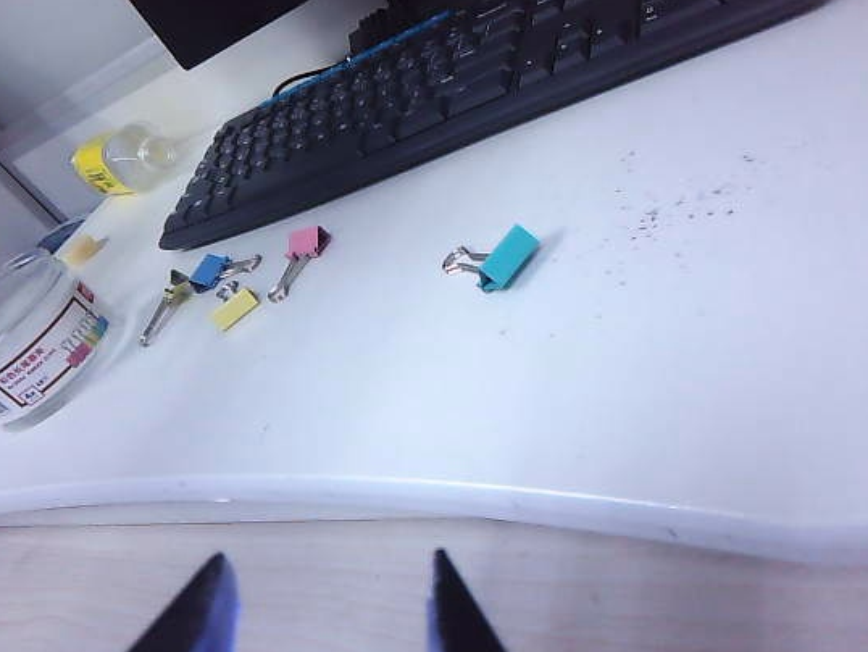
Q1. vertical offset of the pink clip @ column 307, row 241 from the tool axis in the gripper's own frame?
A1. The up/down move of the end effector in its own frame that lines it up with the pink clip @ column 307, row 241 is 0.12 m down.

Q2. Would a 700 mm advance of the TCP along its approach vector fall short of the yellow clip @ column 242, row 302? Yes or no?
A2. No

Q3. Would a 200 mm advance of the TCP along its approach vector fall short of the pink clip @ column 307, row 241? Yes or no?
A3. Yes

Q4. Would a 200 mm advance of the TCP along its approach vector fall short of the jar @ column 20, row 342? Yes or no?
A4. Yes

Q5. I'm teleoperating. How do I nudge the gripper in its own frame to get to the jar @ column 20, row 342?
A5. The fingertips will meet the jar @ column 20, row 342 after a gripper-frame move of 0.22 m left, 0.18 m down and 0.28 m forward.

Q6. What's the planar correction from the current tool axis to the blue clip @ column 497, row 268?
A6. The gripper should go 0.04 m right and 0.06 m down.

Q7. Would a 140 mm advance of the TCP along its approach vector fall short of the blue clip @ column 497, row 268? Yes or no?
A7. Yes

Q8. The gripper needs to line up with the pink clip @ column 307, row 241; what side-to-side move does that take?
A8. 0.05 m left, approximately.

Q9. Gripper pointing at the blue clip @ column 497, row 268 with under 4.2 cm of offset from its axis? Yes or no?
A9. No

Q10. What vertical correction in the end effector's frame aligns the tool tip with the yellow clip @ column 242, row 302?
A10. The gripper should go 0.14 m down.

